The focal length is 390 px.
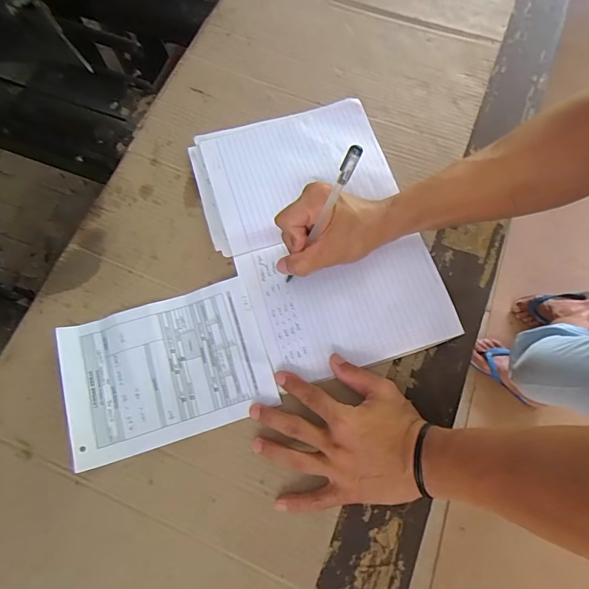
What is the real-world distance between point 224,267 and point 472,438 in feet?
0.975

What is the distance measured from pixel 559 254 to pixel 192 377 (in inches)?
53.87

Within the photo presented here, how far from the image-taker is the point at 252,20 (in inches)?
21.55

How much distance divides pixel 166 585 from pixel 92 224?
38.0cm

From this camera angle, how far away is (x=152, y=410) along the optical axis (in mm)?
400

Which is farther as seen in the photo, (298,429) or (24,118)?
(24,118)

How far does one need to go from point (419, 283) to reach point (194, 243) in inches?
10.08

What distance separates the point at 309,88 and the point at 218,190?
19.0cm

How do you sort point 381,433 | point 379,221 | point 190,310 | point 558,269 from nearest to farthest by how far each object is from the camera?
1. point 381,433
2. point 379,221
3. point 190,310
4. point 558,269

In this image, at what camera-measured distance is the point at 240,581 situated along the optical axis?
357 mm

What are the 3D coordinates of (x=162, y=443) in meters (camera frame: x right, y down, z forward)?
(-0.131, 0.148, 0.391)

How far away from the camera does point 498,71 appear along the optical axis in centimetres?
52.6

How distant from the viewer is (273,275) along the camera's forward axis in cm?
43.7

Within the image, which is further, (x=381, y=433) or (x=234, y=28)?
(x=234, y=28)

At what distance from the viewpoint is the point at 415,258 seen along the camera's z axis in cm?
43.1

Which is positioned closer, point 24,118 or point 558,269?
point 24,118

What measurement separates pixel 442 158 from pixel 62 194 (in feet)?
4.631

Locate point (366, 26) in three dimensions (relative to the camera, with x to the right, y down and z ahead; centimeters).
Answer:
(10.1, -37.3, 54.6)

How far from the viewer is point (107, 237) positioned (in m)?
0.453

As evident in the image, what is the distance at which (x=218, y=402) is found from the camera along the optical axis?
0.405 metres

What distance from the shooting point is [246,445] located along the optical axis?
1.287ft

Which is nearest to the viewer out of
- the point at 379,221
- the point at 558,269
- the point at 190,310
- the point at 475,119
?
the point at 379,221

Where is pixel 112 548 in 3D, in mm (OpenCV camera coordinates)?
(-171, 239, 368)
